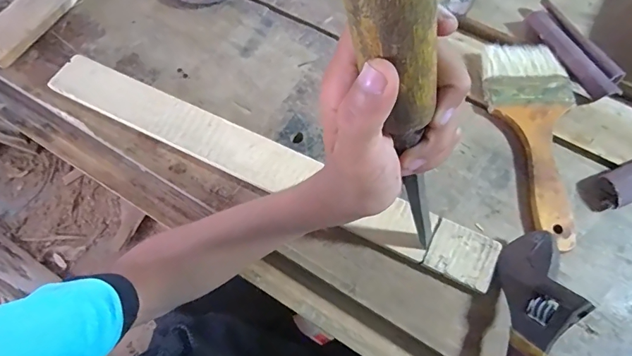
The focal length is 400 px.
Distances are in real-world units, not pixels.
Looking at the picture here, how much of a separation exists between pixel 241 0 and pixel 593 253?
391 mm

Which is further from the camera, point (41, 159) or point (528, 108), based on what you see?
point (41, 159)

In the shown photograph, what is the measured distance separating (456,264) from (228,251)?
0.17 meters

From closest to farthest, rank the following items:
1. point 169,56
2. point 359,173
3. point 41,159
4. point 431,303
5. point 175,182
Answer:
point 359,173 < point 431,303 < point 175,182 < point 169,56 < point 41,159

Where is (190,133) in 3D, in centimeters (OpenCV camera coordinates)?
(-11.0, -3.9, 35.0)

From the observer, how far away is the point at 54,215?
1289mm

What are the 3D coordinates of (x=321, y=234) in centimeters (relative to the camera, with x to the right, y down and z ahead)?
(0.4, 4.5, 31.9)

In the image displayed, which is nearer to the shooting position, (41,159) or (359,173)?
(359,173)

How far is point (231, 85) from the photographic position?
1.227 feet

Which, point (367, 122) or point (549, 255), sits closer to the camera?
point (367, 122)

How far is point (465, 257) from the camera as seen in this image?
0.30 m

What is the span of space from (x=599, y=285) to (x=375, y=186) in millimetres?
234

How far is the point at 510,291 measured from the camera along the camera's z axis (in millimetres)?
285

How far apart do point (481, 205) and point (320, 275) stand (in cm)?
14.3

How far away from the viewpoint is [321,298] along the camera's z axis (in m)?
0.32

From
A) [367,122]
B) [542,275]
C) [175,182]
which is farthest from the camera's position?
[175,182]

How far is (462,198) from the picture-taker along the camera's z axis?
330mm

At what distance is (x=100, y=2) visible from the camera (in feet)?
1.40

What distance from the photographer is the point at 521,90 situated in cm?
35.2

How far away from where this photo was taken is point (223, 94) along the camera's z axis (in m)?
0.37

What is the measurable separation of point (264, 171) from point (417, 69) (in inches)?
8.07

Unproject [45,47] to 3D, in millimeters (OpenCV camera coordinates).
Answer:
(-270, -130, 399)

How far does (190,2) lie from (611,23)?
41.4 cm
